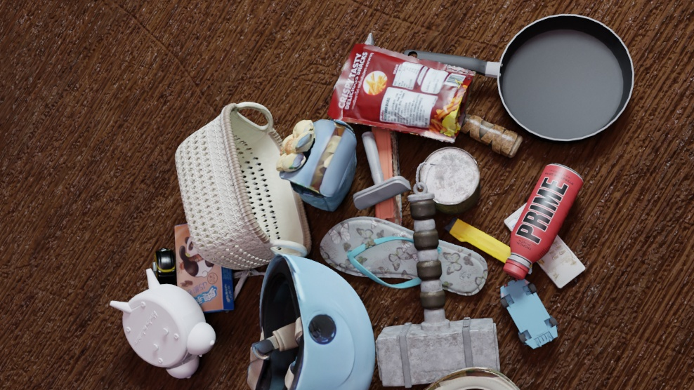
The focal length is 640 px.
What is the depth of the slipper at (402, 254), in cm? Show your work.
Edge pixels: (321, 240), (488, 269)
Physical span parallel to the image plane ≈ 26.1 cm
Span in the image = √((488 − 321)² + (269 − 240)²) = 169 px
Distance = focal length × physical span / span in the image = 640 × 26.1 / 169 = 98.8 cm
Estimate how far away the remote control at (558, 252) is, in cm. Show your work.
Edge pixels: (515, 210), (573, 279)
Physical span parallel to the image plane ≈ 13.8 cm
Span in the image = √((573 − 515)² + (279 − 210)²) = 90 px
Distance = focal length × physical span / span in the image = 640 × 13.8 / 90 = 98.1 cm
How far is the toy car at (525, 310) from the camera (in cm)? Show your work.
Edge pixels: (511, 280), (545, 344)
Physical span parallel to the image plane ≈ 11.0 cm
Span in the image = √((545 − 511)² + (344 − 280)²) = 72 px
Distance = focal length × physical span / span in the image = 640 × 11.0 / 72 = 97.8 cm
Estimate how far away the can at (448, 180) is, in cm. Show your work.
Edge pixels: (448, 146), (448, 214)
Physical span parallel to the image plane ≈ 10.6 cm
Span in the image = 214 − 146 = 68 px
Distance = focal length × physical span / span in the image = 640 × 10.6 / 68 = 99.8 cm
